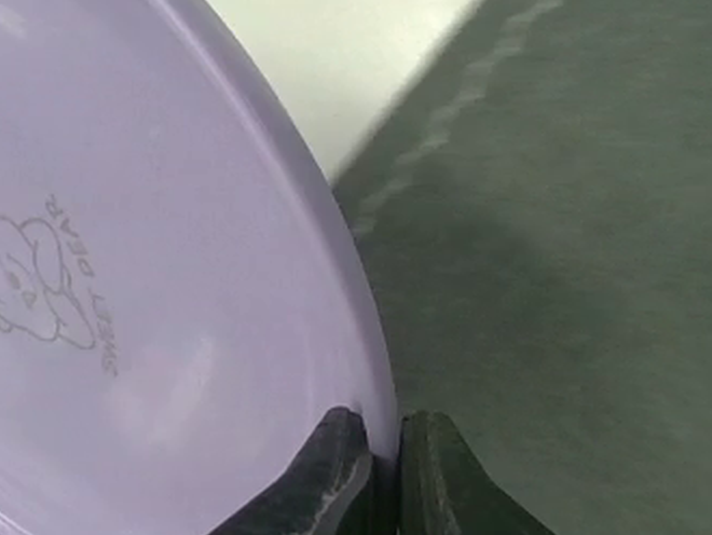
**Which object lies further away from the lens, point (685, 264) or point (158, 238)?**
point (685, 264)

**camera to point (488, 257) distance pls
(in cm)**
32.5

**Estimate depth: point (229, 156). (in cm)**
14.1

